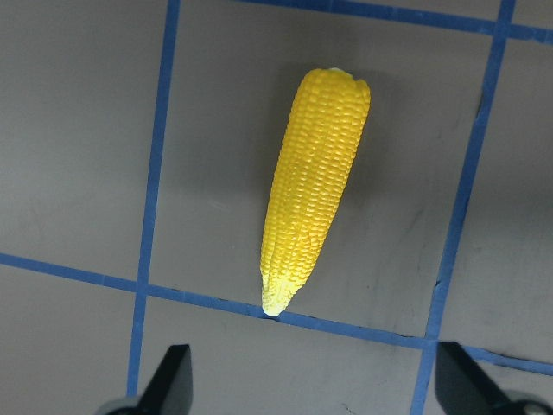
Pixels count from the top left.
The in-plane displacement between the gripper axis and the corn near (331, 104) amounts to 0.8 inches right and 4.5 inches up.
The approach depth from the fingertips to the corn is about 4.0 inches.
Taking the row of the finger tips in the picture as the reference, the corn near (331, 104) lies above it.
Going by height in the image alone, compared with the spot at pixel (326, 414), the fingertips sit higher.
